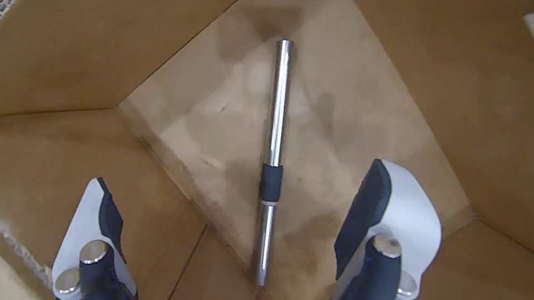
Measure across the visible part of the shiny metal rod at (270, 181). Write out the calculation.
True size ≈ 22.8 cm
Edges: (258, 284), (288, 39)
Size in pixels = √((288 − 258)² + (284 − 39)²) = 247 px
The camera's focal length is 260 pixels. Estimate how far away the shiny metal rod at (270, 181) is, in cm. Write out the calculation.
Depth = focal length × true size / size in pixels = 260 × 22.8 / 247 = 24.0 cm
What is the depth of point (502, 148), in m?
0.15
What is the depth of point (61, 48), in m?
0.12
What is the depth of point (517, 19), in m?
0.10
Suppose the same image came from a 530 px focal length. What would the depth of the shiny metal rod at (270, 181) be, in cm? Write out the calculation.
Depth = focal length × true size / size in pixels = 530 × 22.8 / 247 = 48.9 cm
